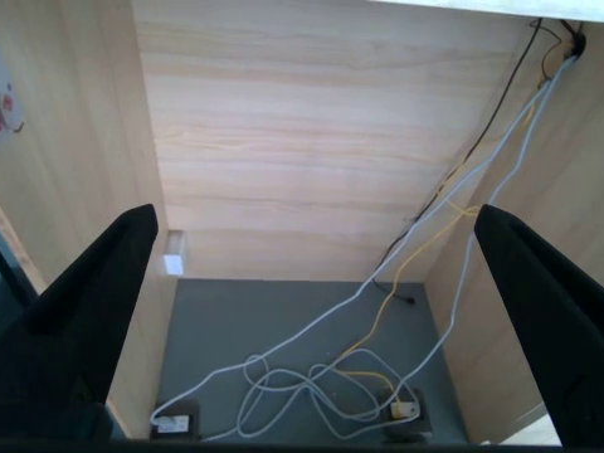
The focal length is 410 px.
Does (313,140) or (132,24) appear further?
(313,140)

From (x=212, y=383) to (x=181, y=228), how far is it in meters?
0.361

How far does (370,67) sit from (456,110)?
0.652 feet

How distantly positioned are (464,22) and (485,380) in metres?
0.715

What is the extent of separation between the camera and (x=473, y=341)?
98.1 cm

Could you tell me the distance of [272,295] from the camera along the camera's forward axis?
44.35 inches

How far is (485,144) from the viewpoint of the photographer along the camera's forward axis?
2.910 ft

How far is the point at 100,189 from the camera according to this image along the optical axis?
1.771 ft

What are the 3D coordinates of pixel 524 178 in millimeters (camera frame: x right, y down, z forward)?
(426, -91, 847)

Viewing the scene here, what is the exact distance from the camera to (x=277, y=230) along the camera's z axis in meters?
1.031

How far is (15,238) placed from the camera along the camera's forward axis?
14.02 inches

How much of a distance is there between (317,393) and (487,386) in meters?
0.369

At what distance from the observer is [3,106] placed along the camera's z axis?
33.0 cm

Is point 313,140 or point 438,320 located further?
point 438,320

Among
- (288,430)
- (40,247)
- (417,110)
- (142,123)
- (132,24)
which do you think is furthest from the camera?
(288,430)

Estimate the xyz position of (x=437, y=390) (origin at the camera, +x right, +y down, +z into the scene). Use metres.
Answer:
(0.324, 0.397, 1.037)

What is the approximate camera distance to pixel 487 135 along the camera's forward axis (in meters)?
0.870

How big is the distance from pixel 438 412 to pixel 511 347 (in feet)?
0.842

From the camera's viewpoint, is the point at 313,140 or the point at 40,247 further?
the point at 313,140

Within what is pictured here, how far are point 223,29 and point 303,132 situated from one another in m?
0.239

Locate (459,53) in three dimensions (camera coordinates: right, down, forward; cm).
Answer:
(27.1, -29.7, 76.2)

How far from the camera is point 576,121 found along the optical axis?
0.734 metres

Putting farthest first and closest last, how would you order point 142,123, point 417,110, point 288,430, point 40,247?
1. point 288,430
2. point 417,110
3. point 142,123
4. point 40,247
